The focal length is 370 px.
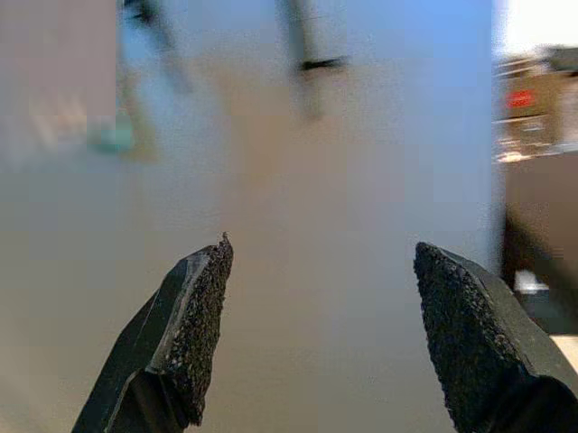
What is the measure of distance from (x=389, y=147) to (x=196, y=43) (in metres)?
0.178

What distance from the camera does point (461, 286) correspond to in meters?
0.085

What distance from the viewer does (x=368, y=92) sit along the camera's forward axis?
0.941 feet

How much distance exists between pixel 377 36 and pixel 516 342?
10.02 inches

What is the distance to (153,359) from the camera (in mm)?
67

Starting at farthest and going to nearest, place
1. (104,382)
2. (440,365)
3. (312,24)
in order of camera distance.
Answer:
(312,24) > (440,365) > (104,382)

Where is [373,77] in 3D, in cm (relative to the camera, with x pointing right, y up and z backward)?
(6.6, 10.4, -28.2)

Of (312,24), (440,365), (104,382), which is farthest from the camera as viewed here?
(312,24)

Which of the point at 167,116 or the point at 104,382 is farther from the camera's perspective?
the point at 167,116

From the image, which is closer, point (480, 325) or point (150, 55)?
point (480, 325)

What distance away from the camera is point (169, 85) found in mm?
313

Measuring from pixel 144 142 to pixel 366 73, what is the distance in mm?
207

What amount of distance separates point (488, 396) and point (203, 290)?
64 mm

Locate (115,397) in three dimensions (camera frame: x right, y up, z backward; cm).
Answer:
(-3.0, -3.2, -6.3)

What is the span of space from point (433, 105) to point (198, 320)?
26.5cm

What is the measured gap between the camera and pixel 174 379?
0.070 metres

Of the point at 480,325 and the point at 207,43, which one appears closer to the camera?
the point at 480,325

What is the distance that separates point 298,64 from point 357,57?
0.046 meters

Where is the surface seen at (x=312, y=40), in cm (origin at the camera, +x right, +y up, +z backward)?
(1.8, 13.2, -27.9)

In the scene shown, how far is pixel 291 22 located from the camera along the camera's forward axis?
0.905 feet

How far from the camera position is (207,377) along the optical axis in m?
0.087

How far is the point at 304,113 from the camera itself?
30.3 cm

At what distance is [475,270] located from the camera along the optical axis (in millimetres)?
88
